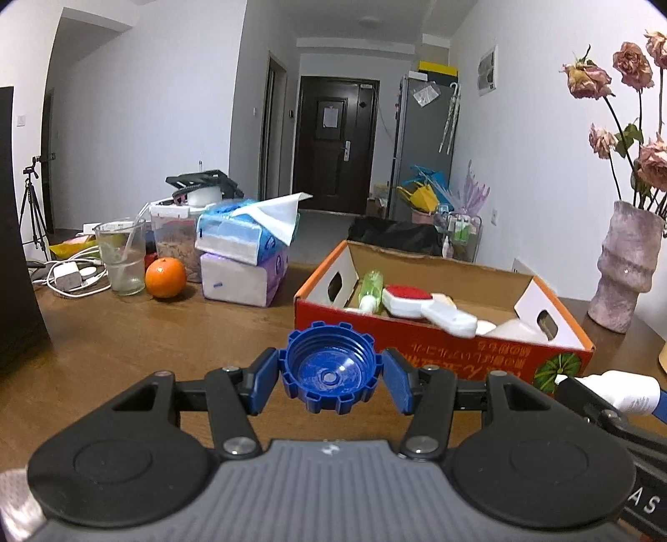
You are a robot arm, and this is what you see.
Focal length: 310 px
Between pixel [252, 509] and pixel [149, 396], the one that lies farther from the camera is pixel [149, 396].
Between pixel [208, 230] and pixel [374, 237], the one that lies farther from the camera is pixel [374, 237].
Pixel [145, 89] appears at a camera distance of 2.18 m.
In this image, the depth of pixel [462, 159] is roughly 2.38 m.
